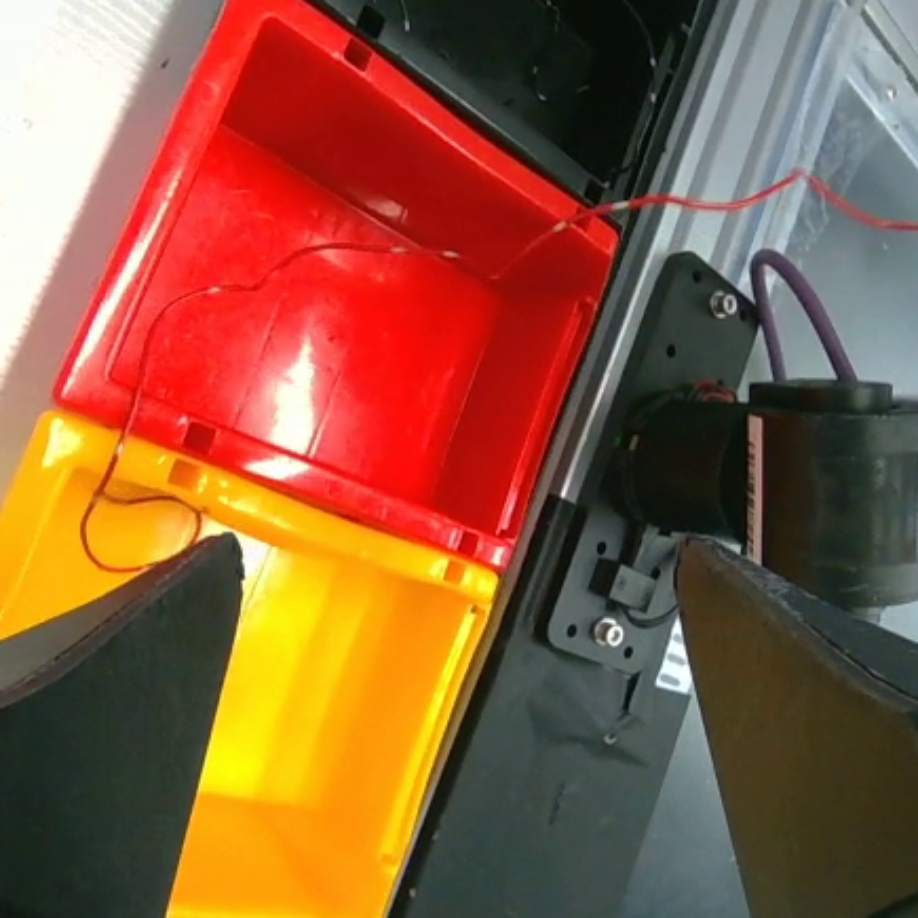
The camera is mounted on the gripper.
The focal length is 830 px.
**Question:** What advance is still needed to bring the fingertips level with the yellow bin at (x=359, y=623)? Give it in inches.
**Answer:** 3 in

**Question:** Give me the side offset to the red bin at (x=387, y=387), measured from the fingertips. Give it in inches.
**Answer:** Left: 1 in

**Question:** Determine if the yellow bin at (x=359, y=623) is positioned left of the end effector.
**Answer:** Yep

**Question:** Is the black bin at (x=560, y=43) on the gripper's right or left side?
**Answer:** Right

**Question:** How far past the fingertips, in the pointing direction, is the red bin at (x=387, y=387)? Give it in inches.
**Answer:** 6 in

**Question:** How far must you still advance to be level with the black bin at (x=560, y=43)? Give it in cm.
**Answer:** 27 cm

